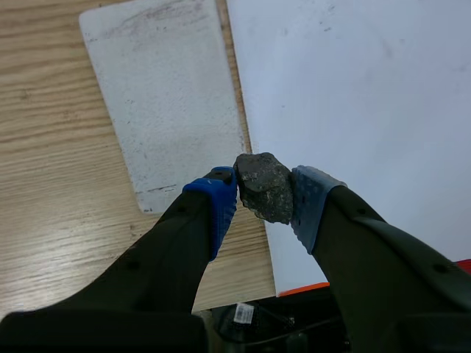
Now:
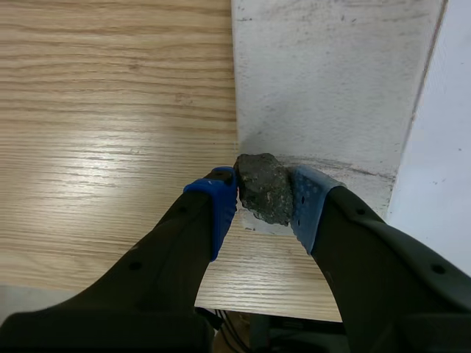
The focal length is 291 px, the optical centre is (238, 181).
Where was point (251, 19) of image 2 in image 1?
[96, 39]
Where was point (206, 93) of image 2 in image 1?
[87, 106]
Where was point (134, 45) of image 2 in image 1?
[21, 79]
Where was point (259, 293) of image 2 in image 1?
hidden
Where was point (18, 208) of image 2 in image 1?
out of view
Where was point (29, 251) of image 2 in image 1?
out of view
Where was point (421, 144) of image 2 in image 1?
[257, 110]
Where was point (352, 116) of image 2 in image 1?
[191, 93]
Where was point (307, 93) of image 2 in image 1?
[153, 84]
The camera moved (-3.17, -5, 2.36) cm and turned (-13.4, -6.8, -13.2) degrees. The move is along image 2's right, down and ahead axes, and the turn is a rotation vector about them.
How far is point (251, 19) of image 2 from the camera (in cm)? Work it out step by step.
Same point in image 1: (96, 39)
Lens distortion: small
With the camera's turn undone = (96, 39) rotated by (13.4, 6.8, 13.2) degrees = (164, -78)
Shift in y = -78 - 19 = -97 px
Pixels from centre = -78 - 181 = -259 px
Depth = (focal length · move down - pixels from centre · move ahead) / shift = (291 · (-5) - (-259) · 2.36) / (-97) = (-1455 - (-611.24)) / (-97) = -843.76 / (-97) = 8.7 cm
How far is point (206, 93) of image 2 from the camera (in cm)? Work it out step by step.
Same point in image 1: (87, 106)
Lens distortion: small
With the camera's turn undone = (87, 106) rotated by (13.4, 6.8, 13.2) degrees = (145, 2)
Shift in y = 2 - 93 = -91 px
Pixels from centre = 2 - 181 = -179 px
Depth = (focal length · move down - pixels from centre · move ahead) / shift = (291 · (-5) - (-179) · 2.36) / (-91) = (-1455 - (-422.44)) / (-91) = -1032.56 / (-91) = 11.3 cm
